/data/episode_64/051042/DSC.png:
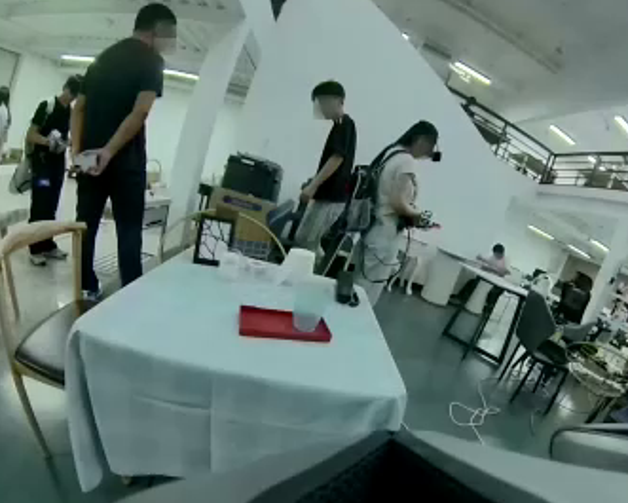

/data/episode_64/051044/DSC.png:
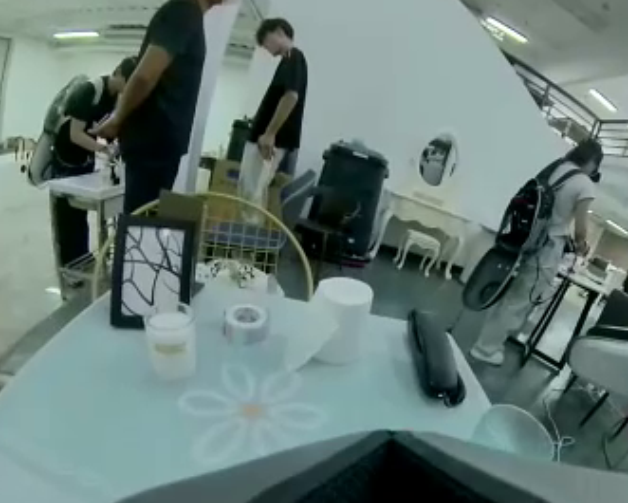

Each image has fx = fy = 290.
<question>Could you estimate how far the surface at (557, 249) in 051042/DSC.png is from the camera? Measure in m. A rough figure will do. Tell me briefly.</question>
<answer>Close to 4.0m.</answer>
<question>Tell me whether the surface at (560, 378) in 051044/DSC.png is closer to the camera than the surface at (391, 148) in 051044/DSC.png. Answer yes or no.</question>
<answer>Yes</answer>
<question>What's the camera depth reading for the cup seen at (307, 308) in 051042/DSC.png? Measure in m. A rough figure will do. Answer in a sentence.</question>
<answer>I'd say 0.6m.</answer>
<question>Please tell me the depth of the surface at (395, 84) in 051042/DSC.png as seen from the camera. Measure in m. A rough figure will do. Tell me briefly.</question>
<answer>Depth: 3.2m.</answer>
